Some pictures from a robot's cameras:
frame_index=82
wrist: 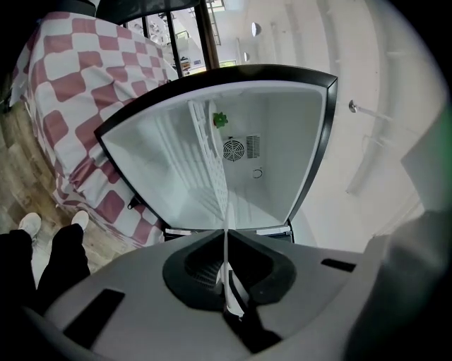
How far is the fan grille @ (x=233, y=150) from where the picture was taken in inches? 14.3in
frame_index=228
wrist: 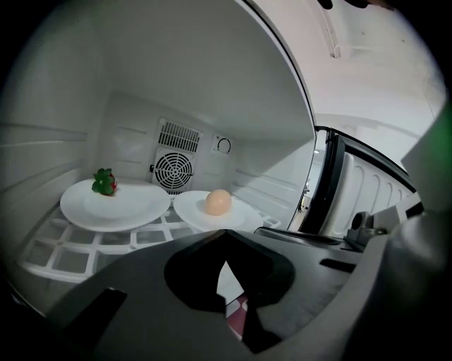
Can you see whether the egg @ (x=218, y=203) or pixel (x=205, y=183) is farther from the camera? pixel (x=205, y=183)
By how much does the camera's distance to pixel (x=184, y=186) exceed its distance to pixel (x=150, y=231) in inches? 5.9in
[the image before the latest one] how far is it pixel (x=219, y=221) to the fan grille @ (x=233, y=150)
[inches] 10.1in
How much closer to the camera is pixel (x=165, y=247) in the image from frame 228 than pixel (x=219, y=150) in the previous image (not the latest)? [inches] 8.9in
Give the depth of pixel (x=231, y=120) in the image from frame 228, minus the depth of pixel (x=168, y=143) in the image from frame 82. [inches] -6.5in
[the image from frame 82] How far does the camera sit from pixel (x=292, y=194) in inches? 9.3in
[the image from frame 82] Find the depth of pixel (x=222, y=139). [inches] 13.7in
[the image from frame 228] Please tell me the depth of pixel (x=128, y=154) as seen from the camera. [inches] 6.0in
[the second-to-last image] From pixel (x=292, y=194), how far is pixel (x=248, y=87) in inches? 9.5in
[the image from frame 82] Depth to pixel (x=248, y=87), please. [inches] 4.1in
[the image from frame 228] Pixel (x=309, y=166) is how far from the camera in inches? 7.1in
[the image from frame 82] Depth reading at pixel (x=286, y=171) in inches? 9.9in
